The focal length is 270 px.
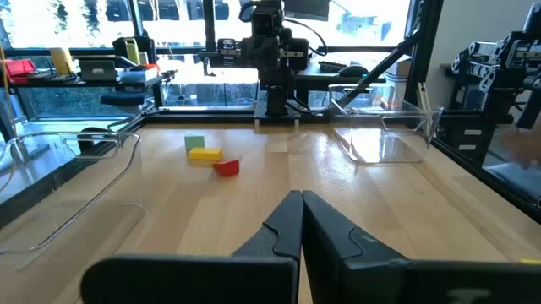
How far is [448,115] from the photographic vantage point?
0.773 meters

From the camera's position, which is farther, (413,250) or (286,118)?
(286,118)

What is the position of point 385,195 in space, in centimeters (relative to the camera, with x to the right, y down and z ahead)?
(18.4, 6.7, 44.3)

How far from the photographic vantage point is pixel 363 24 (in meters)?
3.244

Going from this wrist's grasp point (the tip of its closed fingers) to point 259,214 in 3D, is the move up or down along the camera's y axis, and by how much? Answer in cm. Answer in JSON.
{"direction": "down", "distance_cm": 6.9}

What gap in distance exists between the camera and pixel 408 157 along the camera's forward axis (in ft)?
1.878

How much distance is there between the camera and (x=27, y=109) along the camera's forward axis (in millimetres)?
3324

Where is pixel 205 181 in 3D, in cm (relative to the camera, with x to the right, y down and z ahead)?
(-11.8, 4.7, 48.2)

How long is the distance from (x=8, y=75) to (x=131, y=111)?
4.044 ft

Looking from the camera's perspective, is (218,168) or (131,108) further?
(131,108)

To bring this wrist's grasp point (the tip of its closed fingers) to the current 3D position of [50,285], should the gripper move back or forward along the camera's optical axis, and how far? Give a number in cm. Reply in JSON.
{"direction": "forward", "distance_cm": 17.0}

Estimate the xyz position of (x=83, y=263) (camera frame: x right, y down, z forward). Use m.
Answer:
(-0.215, 0.124, 0.307)

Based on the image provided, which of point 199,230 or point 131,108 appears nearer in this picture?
point 199,230

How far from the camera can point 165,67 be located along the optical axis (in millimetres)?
2594

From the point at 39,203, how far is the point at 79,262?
0.177 metres

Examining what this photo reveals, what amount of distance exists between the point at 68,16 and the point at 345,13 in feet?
10.376

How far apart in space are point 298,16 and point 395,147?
834mm

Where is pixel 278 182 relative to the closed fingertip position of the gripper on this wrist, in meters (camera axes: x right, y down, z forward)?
(0.000, 0.031, 0.369)

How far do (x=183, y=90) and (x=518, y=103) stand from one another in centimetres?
288.3

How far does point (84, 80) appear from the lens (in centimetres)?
191.8

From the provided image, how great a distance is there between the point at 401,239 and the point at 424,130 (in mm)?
441

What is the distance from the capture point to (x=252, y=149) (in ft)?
2.022

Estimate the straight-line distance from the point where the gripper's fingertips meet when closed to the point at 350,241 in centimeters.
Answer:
4.6

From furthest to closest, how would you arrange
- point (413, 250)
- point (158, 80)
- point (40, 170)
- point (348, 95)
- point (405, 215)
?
1. point (158, 80)
2. point (348, 95)
3. point (40, 170)
4. point (405, 215)
5. point (413, 250)

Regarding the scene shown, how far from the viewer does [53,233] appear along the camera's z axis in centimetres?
35.2

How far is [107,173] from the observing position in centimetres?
50.4

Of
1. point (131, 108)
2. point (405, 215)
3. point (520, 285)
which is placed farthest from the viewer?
point (131, 108)
